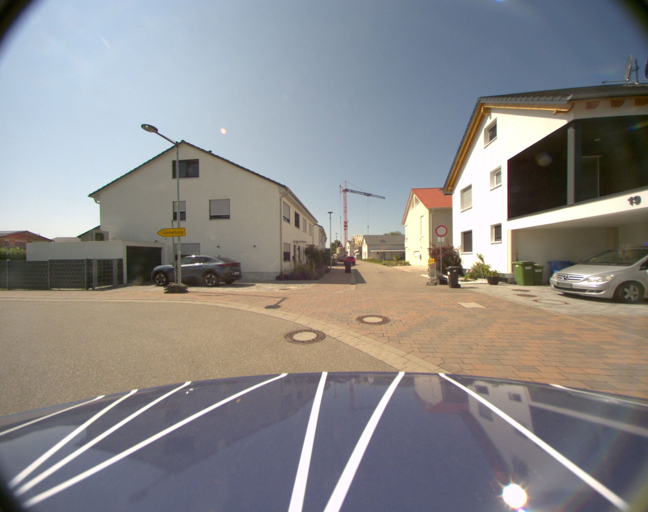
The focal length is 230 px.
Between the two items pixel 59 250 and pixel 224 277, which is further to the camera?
pixel 59 250

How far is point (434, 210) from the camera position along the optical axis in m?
21.3

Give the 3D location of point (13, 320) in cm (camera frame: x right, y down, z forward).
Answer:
(-883, 175, 645)

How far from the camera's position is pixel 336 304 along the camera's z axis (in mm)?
7510

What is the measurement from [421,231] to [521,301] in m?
17.9

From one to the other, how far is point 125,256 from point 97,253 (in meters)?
1.50

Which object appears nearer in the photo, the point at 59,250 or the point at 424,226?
the point at 59,250

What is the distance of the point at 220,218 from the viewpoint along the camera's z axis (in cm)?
1499

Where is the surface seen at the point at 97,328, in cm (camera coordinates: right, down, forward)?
(-559, 171, 558)

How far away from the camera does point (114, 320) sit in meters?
6.23

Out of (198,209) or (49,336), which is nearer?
(49,336)

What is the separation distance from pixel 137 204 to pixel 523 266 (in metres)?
22.5

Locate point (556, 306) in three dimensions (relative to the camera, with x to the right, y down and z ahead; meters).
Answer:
(6.83, 1.42, 6.72)

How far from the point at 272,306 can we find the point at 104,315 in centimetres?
488

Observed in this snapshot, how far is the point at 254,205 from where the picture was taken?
14629 mm

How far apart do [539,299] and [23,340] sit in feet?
46.2

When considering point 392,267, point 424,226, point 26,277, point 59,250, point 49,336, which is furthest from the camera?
point 392,267

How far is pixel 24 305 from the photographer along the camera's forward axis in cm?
840

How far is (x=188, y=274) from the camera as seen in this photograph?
37.1 feet

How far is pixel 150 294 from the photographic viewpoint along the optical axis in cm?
1012

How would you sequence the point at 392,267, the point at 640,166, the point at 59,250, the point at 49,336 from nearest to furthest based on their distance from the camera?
the point at 49,336 < the point at 640,166 < the point at 59,250 < the point at 392,267

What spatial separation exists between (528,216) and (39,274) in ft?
77.4

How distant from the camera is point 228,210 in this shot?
1489 centimetres
